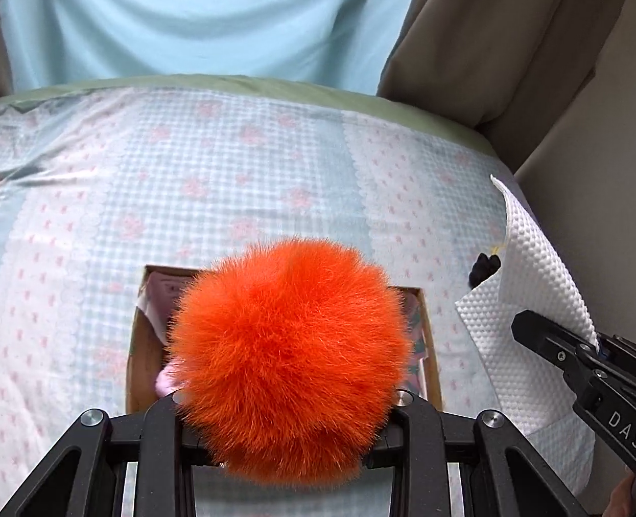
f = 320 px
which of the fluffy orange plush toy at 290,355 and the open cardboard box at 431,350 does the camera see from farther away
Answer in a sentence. Of the fluffy orange plush toy at 290,355 and the open cardboard box at 431,350, the more remote from the camera is the open cardboard box.
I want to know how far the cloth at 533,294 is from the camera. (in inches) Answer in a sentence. From the viewpoint of this photo, the cloth at 533,294 is 5.4 inches away.
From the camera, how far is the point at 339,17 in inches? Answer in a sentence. The distance from the camera to the point at 339,17 is 28.5 inches.
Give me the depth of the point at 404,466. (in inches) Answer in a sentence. From the lens, the point at 404,466 is about 2.2 inches away.
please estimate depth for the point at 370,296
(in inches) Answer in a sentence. Measured from the camera, the point at 370,296 is 3.2 inches away.
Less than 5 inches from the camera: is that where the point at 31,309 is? No
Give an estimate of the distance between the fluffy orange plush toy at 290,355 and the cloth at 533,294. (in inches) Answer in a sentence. The estimated distance from the cloth at 533,294 to the fluffy orange plush toy at 290,355 is 5.4 inches.
